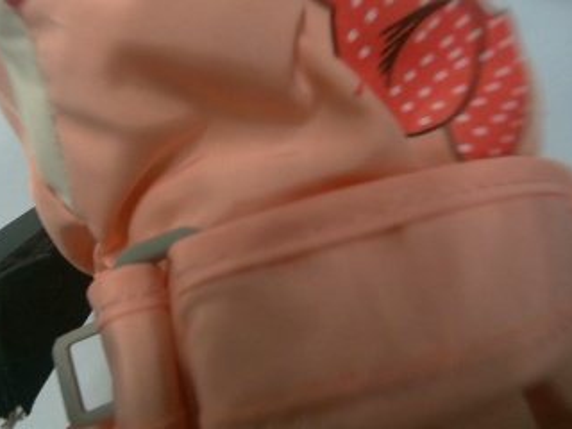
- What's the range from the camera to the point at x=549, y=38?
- 14.7 cm
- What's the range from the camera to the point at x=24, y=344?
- 6.3 cm
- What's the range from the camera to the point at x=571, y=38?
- 14.7 cm
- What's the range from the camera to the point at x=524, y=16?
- 14.8 cm
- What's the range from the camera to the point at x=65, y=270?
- 7.1 cm
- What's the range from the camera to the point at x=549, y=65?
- 14.5 cm
